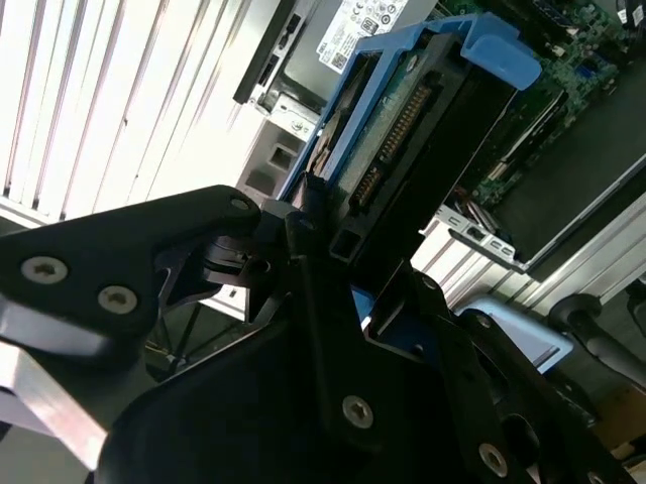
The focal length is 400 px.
Need to know the nearer one: the green motherboard near (565, 61) or pixel (362, 285).
=> Pixel (362, 285)
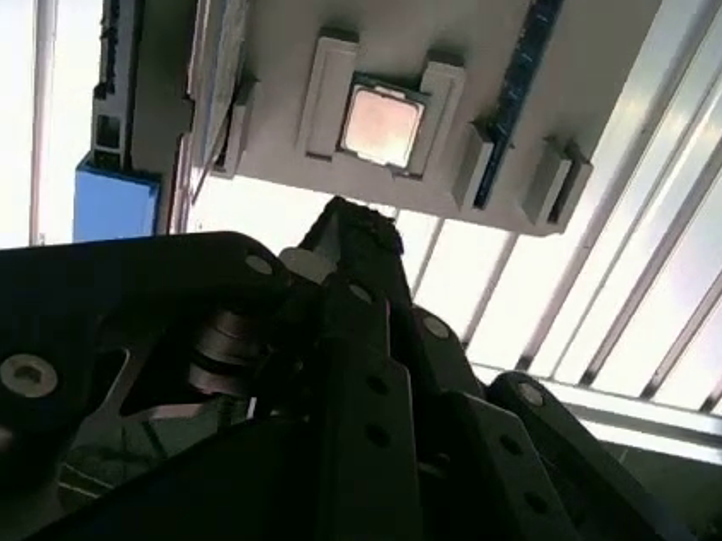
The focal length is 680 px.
Need to know the nearer one: pixel (510, 401) or the small square processor chip near (384, 125).
=> Pixel (510, 401)
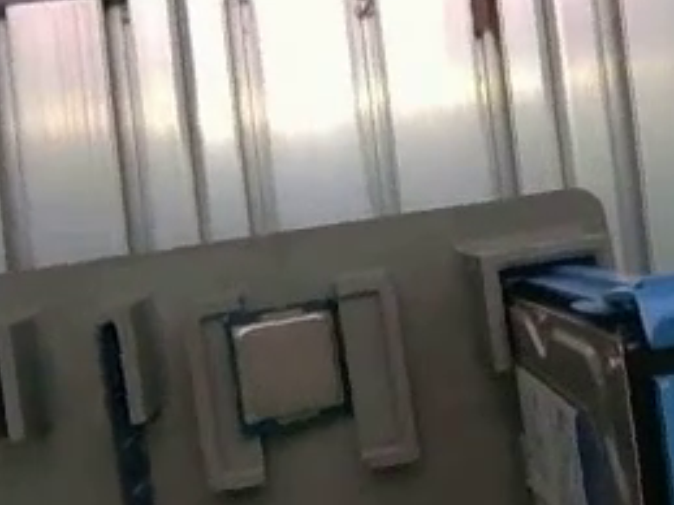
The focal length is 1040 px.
Need to know the nearer one: the flat silver-grey metal disk near (579, 462) or pixel (316, 277).
=> The flat silver-grey metal disk near (579, 462)
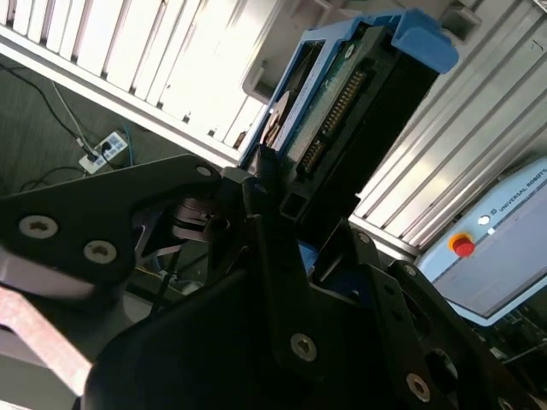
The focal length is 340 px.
Need to know the nearer one: the disk near (342, 106) or pixel (455, 128).
=> The disk near (342, 106)
